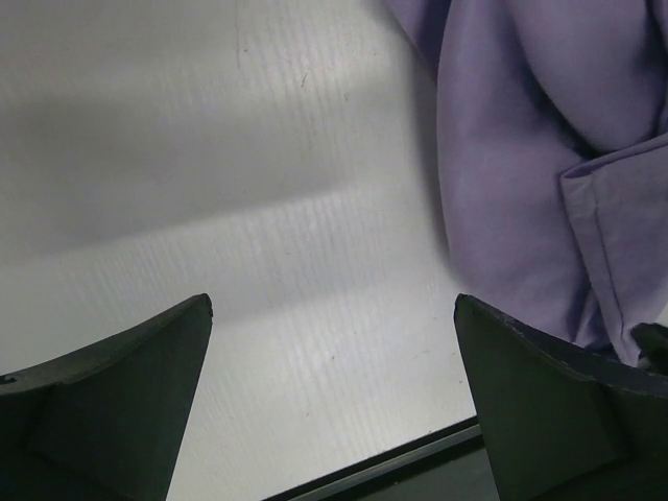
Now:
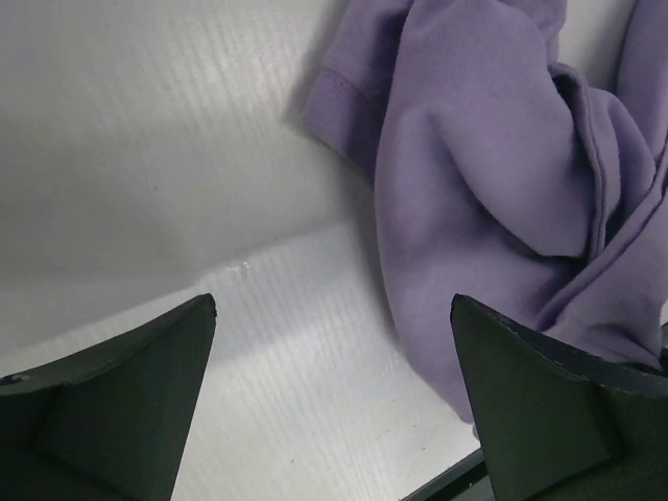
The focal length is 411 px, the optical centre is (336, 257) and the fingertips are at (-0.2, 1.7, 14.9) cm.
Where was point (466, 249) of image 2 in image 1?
[522, 143]
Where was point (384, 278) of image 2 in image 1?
[439, 167]
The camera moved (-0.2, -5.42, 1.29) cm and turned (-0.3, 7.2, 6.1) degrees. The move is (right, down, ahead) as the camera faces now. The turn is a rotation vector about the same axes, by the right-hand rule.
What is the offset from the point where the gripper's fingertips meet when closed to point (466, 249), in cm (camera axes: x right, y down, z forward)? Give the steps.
In image 1: (522, 143)
Lens distortion: small
With the camera's turn undone = (522, 143) rotated by (0.3, -7.2, -6.1) degrees = (451, 130)
Parallax in y = 130 − 249 = -119 px
Pixels from centre = 130 − 257 = -127 px
Depth = (focal length × move down − pixels from centre × move ahead) ÷ parallax = (411 × (-5.42) − (-127) × 1.29) ÷ (-119) = (-2227.62 − (-163.83)) ÷ (-119) = -2063.79 ÷ (-119) = 17.3 cm
Right of the camera = (x − centre x) × depth ÷ focal length = (466 − 336) × 17.3 ÷ 411 = 5.5 cm
Down from the camera = (y − centre y) × depth ÷ focal length = (249 − 257) × 17.3 ÷ 411 = -0.3 cm
Offset = (right, down, depth) − fingertips = (5.5, -0.3, 17.3) − (-0.2, 1.7, 14.9) = (5.7, -2.0, 2.4) cm
Between the fingers? no
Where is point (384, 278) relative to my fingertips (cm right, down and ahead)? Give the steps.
In image 1: (439, 167)
Lens distortion: small
With the camera's turn undone = (439, 167) rotated by (0.3, -7.2, -6.1) degrees = (376, 159)
Parallax in y = 159 − 278 = -119 px
Pixels from centre = 159 − 257 = -98 px
Depth = (focal length × move down − pixels from centre × move ahead) ÷ parallax = (411 × (-5.42) − (-98) × 1.29) ÷ (-119) = (-2227.62 − (-126.42)) ÷ (-119) = -2101.2 ÷ (-119) = 17.7 cm
Right of the camera = (x − centre x) × depth ÷ focal length = (384 − 336) × 17.7 ÷ 411 = 2.1 cm
Down from the camera = (y − centre y) × depth ÷ focal length = (278 − 257) × 17.7 ÷ 411 = 0.9 cm
Offset = (right, down, depth) − fingertips = (2.1, 0.9, 17.7) − (-0.2, 1.7, 14.9) = (2.3, -0.8, 2.8) cm
Between the fingers? no
